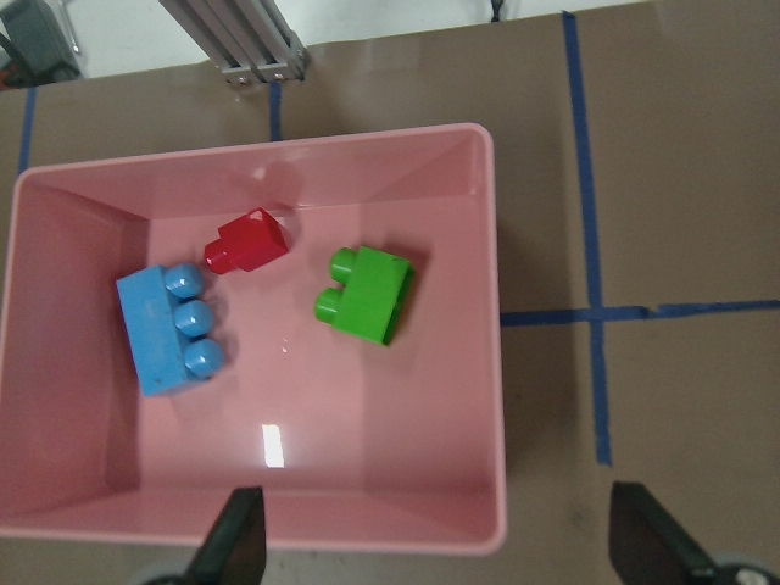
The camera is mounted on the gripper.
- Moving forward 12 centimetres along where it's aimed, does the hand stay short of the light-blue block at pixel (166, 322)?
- yes
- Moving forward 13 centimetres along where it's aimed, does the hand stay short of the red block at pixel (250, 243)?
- yes
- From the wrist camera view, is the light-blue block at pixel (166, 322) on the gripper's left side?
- yes
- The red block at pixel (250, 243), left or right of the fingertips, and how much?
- About 12.0 centimetres to the left.
